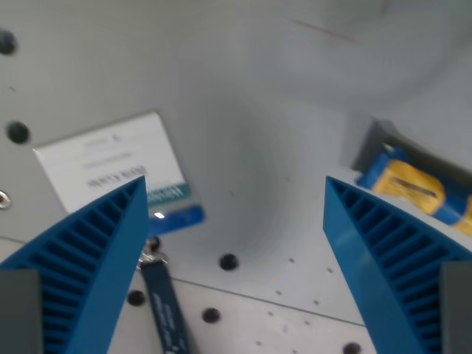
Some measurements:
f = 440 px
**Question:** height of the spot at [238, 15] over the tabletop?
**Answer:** It's 0.0 cm up.

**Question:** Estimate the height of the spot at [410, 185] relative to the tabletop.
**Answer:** Its height is 3.2 cm.

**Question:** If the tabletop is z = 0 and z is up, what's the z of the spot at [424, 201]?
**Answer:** It's 3.2 cm up.

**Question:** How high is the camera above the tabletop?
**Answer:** It's 33.1 cm up.

